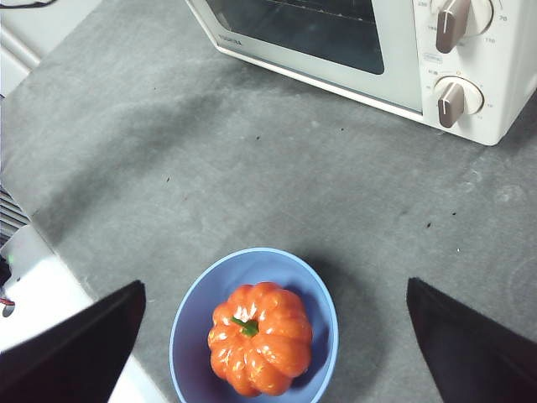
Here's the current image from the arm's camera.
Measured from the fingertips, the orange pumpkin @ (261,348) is 16.4 centimeters away.
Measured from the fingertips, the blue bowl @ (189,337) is 21.6 centimeters away.
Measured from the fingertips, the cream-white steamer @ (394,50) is 23.6 centimeters away.
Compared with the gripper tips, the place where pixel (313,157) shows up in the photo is higher.
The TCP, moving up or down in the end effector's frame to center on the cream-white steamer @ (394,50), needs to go 7.4 centimeters up.
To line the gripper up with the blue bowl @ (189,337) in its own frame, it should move 7.1 centimeters left and 14.4 centimeters down.
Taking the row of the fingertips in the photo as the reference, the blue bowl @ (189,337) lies below it.
